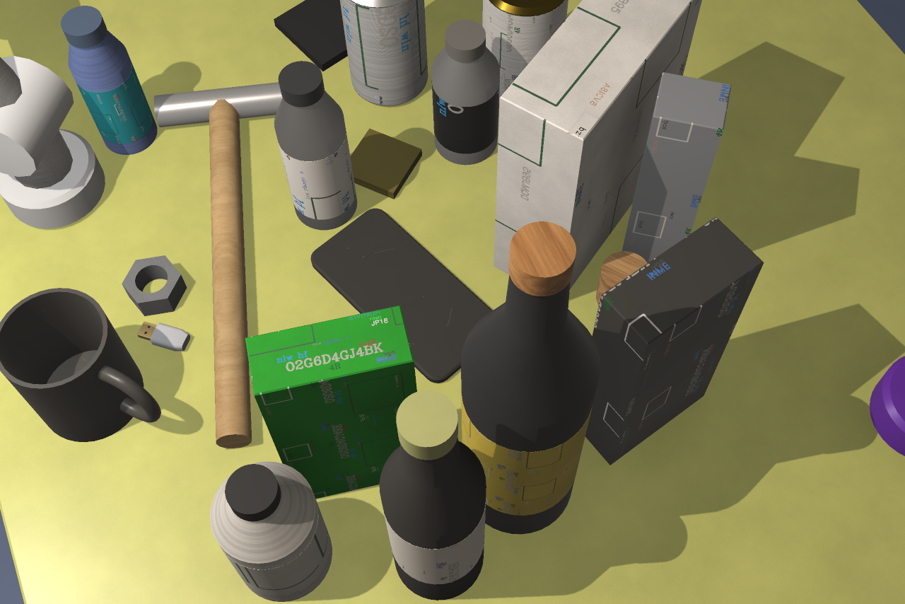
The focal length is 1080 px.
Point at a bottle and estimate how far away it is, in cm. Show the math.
Position in the image: (108, 82)
Opposite edges: (81, 92), (133, 68)
Apparent size = sqrt((133 - 81)^2 + (92 - 68)^2) = 57 px
Physical size: about 4.3 cm
Distance from the camera = focal length * physical size / apparent size = 1080 * 4.3 / 57 = 81.5 cm
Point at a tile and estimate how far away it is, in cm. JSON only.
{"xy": [316, 30], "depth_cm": 94.7}
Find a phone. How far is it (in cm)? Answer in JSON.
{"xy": [406, 279], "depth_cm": 82.1}
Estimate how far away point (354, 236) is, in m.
0.84
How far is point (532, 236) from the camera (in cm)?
49.1
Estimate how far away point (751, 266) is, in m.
0.62
